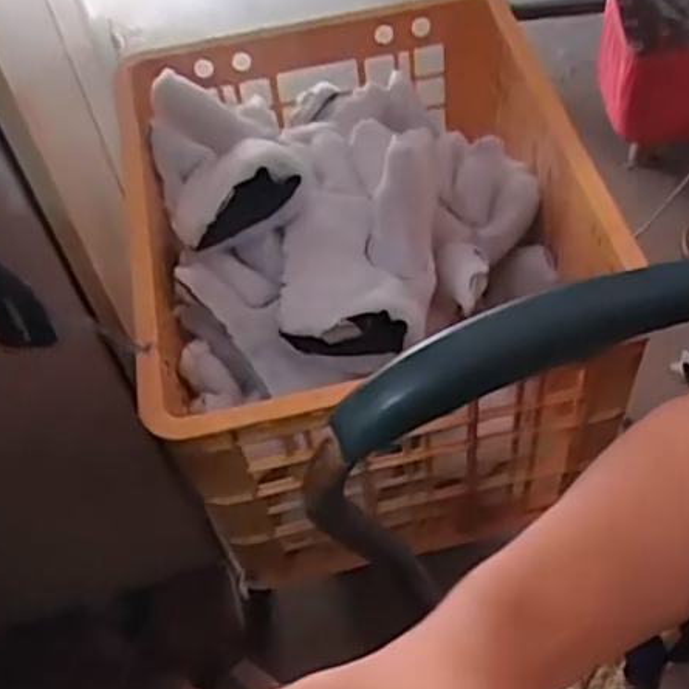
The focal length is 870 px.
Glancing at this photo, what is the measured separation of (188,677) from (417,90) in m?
0.711

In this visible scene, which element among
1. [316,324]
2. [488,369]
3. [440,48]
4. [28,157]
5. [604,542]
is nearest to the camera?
[604,542]

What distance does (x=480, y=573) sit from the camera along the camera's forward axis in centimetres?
27.8

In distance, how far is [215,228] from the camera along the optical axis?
2.347 ft

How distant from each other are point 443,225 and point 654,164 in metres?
0.915

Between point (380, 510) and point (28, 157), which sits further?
point (380, 510)

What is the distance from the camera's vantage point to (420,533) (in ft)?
2.632

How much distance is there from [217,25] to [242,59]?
1.003 meters

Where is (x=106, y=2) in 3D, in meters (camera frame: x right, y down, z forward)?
(-0.462, -0.660, 1.787)

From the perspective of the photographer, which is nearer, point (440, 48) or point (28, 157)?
point (28, 157)

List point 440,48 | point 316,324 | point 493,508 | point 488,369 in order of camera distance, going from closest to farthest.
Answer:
point 488,369 → point 316,324 → point 493,508 → point 440,48

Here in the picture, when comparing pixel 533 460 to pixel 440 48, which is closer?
pixel 533 460

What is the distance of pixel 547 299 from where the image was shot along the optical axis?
0.429 m

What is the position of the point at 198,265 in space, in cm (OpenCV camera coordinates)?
(-11.6, -6.2, 70.8)

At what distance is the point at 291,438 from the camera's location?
0.633 metres

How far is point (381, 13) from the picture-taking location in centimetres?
86.4

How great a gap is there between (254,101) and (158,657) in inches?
25.36

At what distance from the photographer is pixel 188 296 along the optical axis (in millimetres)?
706

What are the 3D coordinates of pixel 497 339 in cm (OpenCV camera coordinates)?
(7.5, -0.2, 42.4)

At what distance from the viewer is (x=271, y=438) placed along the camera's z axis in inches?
24.68

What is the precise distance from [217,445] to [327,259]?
0.196m

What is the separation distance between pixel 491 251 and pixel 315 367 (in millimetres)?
223

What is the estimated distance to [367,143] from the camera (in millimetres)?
803
